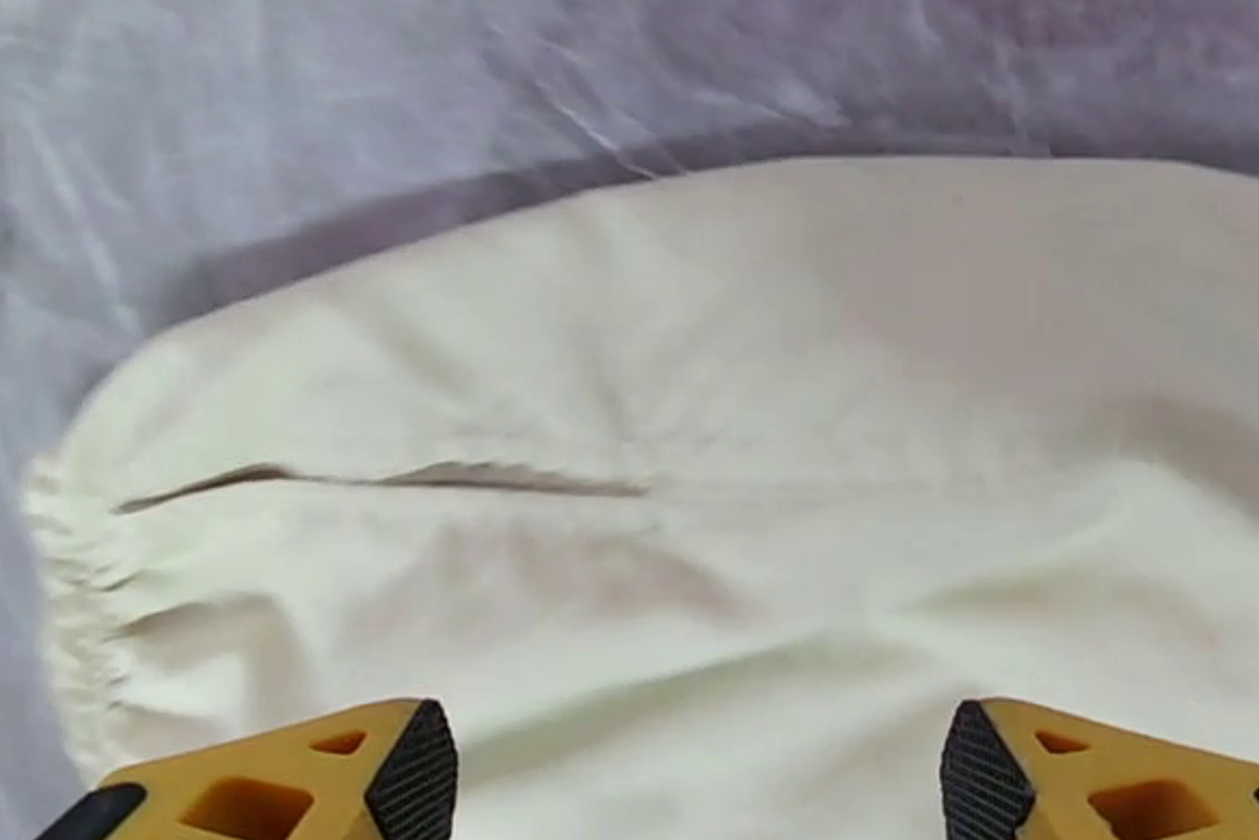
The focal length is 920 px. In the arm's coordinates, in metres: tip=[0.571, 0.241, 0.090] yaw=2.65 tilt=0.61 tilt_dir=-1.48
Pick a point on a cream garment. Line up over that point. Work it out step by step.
Cream garment: at (778, 497)
Going straight down, the gripper lands at: (856, 572)
Offset right in the image ≈ -0.014 m
Offset up in the image ≈ 0.013 m
Image right, in the arm's axes = (cos(yaw), sin(yaw)) = (cos(2.65), sin(2.65)) = (-0.882, 0.472)
Image up, in the arm's axes = (-sin(yaw), cos(yaw)) = (-0.472, -0.882)
Move = offset right · image right + offset up · image up = -0.014 · (-0.882, 0.472) + 0.013 · (-0.472, -0.882) = (0.006, -0.018) m
Target = tip + move = (0.571, 0.241) + (0.006, -0.018) = (0.577, 0.223) m
Length of the move = √(0.006² + (-0.018)²) = 0.019 m
Lined up to begin with (within 0.02 m)? 0.019 < 0.02, so yes
